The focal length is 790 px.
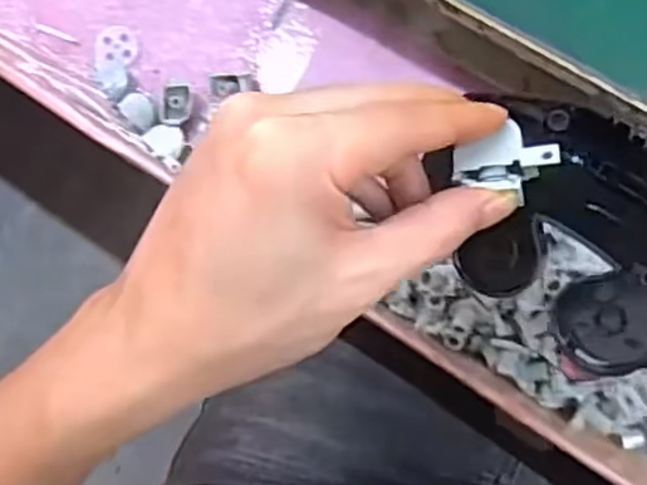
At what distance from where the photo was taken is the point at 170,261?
250 millimetres

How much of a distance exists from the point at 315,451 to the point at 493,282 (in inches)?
9.19

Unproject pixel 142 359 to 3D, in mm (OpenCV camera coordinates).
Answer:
(-59, 38, 255)

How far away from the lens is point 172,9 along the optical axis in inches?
19.58

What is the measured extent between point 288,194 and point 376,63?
0.274 meters

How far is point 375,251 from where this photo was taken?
258 mm

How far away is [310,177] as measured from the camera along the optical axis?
229 mm

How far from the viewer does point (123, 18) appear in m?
0.497

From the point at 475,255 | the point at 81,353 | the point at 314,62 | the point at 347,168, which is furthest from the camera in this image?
the point at 314,62

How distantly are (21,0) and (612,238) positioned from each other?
0.405 meters

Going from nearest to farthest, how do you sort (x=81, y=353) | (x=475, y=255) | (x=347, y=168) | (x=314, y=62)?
(x=347, y=168)
(x=81, y=353)
(x=475, y=255)
(x=314, y=62)

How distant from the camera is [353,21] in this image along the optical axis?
48.8cm

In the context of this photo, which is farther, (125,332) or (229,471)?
(229,471)

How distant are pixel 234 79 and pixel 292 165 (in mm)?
264

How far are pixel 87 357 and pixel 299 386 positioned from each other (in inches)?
10.08

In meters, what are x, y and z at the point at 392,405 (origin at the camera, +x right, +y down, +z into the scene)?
(0.043, 0.103, 0.522)

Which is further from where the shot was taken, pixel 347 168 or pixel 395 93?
pixel 395 93

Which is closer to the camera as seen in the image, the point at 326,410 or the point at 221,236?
the point at 221,236

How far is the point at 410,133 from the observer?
25.2cm

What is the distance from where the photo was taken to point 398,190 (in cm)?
30.3

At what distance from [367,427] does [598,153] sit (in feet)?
0.885

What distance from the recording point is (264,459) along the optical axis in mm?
499

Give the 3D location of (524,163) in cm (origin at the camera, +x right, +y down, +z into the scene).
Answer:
(7.0, -2.8, 28.4)
